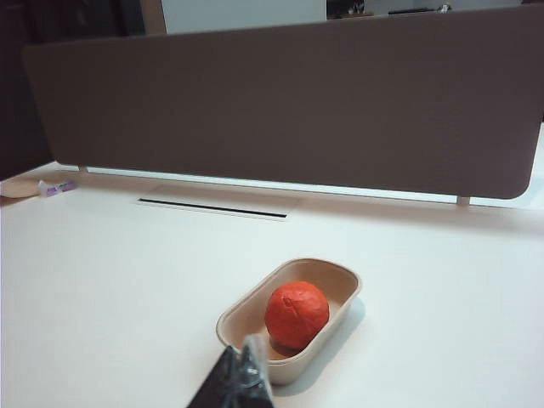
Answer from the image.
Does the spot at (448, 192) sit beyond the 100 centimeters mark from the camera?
No.

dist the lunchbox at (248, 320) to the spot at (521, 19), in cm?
I'd say 58.7 centimeters.

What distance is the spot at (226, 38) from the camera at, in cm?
Roughly 76.8 centimeters.

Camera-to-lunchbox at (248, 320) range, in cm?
It's 46.0 centimeters away.

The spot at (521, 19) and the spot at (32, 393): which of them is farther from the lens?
The more distant is the spot at (521, 19).

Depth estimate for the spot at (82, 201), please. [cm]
The camera is 92.8 centimeters from the spot at (82, 201).

